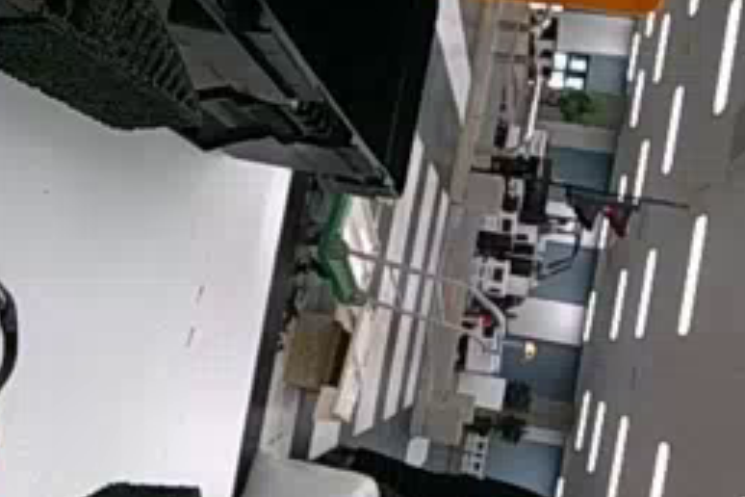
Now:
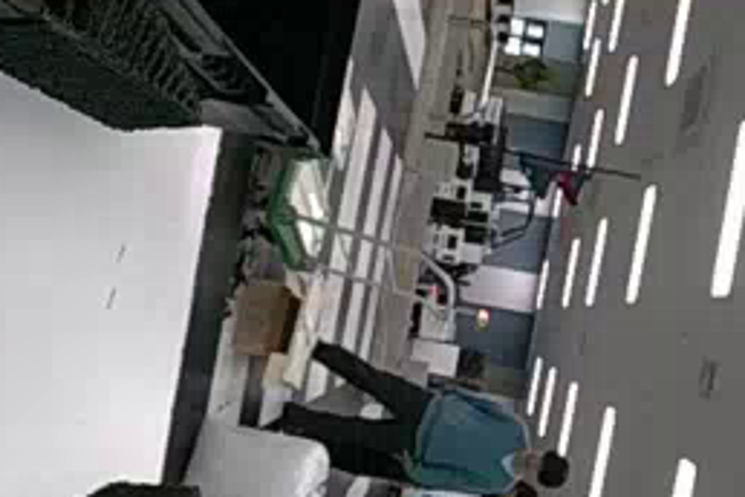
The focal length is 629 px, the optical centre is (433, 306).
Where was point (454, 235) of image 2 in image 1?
[500, 267]
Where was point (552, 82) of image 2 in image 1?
[597, 114]
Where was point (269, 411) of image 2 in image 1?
[319, 445]
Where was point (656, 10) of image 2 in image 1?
[702, 40]
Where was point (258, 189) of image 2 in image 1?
[310, 224]
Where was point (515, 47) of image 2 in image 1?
[558, 81]
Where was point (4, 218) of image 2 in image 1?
[97, 262]
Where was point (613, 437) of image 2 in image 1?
[667, 474]
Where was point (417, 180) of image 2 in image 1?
[463, 214]
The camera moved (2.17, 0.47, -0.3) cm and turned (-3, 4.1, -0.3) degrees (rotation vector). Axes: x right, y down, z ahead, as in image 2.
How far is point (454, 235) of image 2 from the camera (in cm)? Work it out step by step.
In image 1: (500, 267)
Lens distortion: small
Corrected for the turn = (500, 267) rotated by (3, -4.1, 0.3) degrees = (455, 234)
Shift in x = 455 − 454 = 1 px, too small to triangulate
Estimated depth ≈ 974.5 cm
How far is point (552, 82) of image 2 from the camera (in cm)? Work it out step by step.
In image 1: (597, 114)
Lens distortion: small
Corrected for the turn = (597, 114) rotated by (3, -4.1, 0.3) degrees = (553, 82)
Shift in x = 553 − 552 = 1 px, too small to triangulate
Estimated depth ≈ 1327.2 cm
